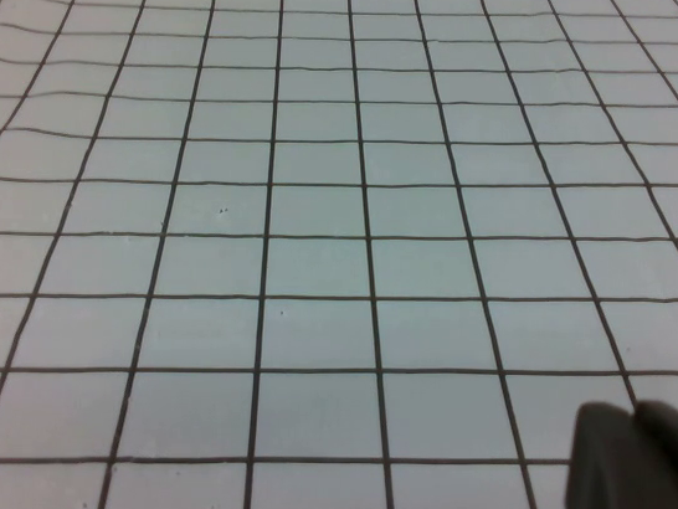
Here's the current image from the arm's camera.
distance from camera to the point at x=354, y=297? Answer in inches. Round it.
14 in

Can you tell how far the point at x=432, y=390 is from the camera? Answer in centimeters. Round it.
32 cm

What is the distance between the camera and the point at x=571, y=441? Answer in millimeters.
310 mm

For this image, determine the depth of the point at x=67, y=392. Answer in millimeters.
308 mm

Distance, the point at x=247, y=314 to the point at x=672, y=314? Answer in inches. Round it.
8 in

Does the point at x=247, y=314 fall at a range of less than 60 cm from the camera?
Yes

